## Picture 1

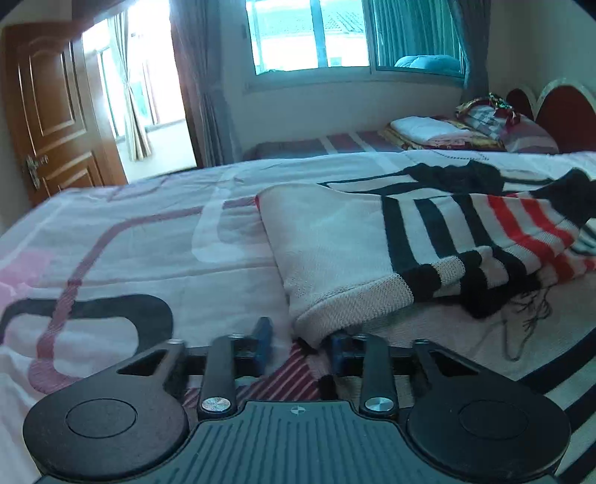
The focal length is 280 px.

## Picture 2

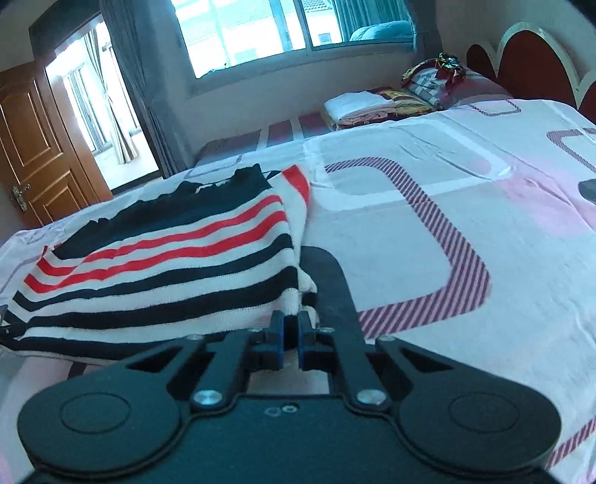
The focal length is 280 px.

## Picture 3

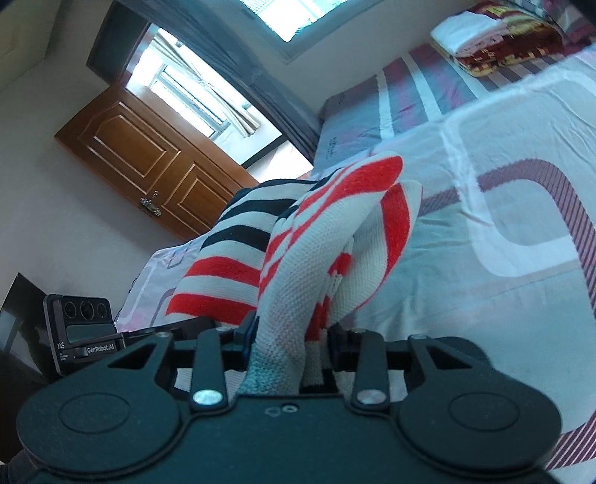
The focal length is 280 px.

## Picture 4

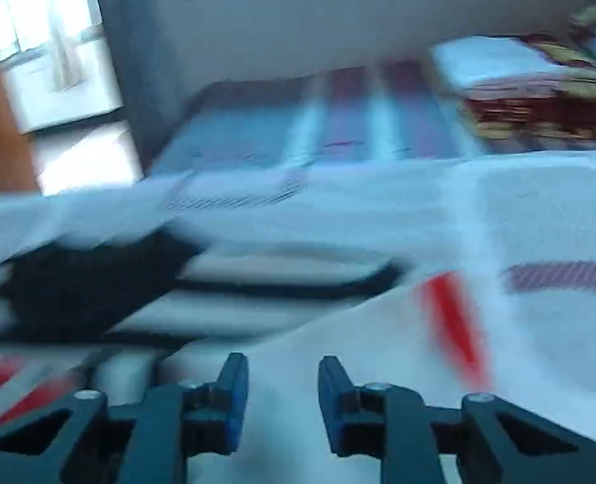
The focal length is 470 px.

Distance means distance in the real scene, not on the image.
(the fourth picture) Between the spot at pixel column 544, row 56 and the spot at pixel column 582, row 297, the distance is 4 feet.
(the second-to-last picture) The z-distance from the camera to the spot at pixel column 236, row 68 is 5 feet.
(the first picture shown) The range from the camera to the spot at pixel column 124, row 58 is 7 feet.
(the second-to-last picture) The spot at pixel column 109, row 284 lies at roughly 5 feet from the camera.
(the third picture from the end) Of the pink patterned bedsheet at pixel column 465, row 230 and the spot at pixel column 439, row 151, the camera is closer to the pink patterned bedsheet at pixel column 465, row 230.
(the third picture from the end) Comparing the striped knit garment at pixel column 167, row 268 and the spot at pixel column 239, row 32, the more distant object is the spot at pixel column 239, row 32.
